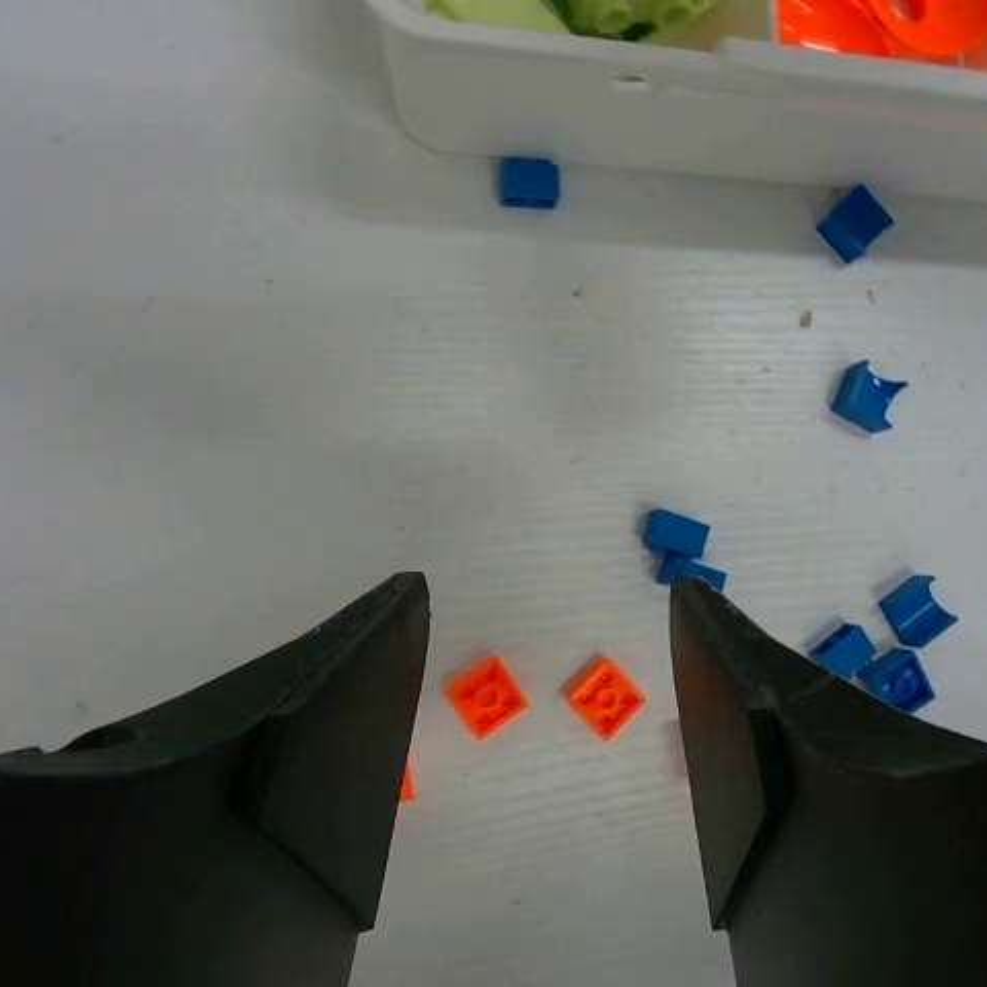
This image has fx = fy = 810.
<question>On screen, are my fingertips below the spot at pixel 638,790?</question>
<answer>No.</answer>
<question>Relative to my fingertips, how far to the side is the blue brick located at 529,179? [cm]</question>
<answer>Approximately 1.0 centimetres to the left.</answer>
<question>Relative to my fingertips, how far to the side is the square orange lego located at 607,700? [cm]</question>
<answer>Approximately 1.0 centimetres to the right.</answer>
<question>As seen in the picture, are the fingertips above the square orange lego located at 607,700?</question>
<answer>Yes.</answer>
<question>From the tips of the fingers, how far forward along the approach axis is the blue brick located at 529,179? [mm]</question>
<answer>125 millimetres along the approach axis.</answer>
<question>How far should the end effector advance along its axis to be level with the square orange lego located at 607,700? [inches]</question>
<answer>Roughly 0.6 inches ahead of the tips.</answer>
